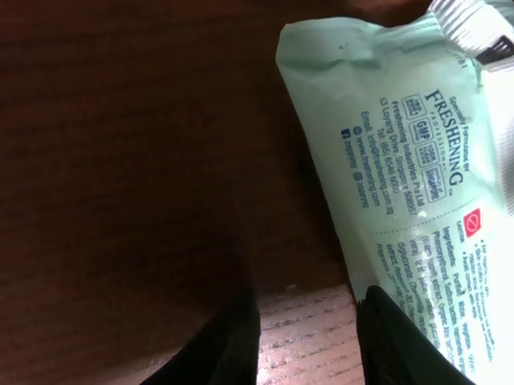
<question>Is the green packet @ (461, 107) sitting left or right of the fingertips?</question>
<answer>right</answer>
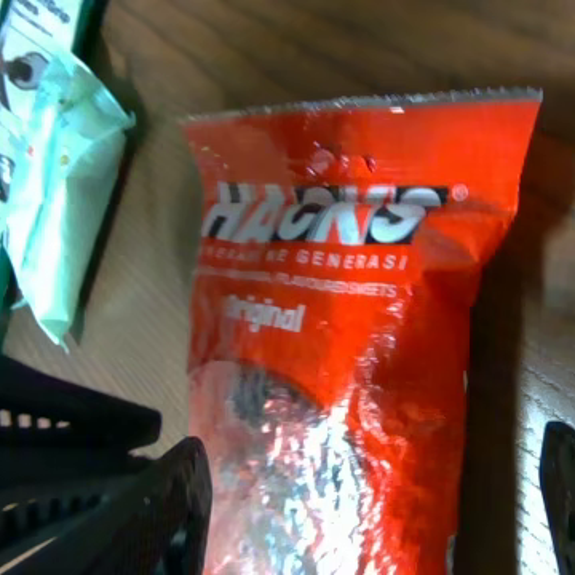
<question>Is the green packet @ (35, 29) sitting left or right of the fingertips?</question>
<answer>left</answer>
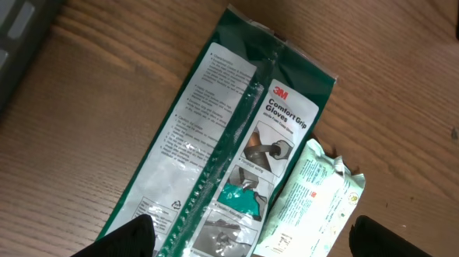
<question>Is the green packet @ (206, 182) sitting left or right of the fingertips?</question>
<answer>left</answer>
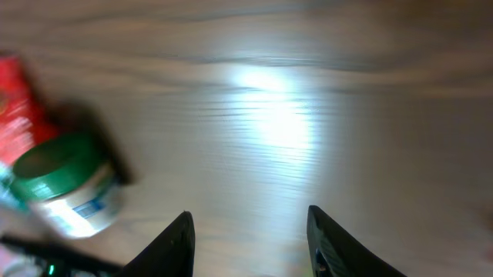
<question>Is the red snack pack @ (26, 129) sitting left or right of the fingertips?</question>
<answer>left</answer>
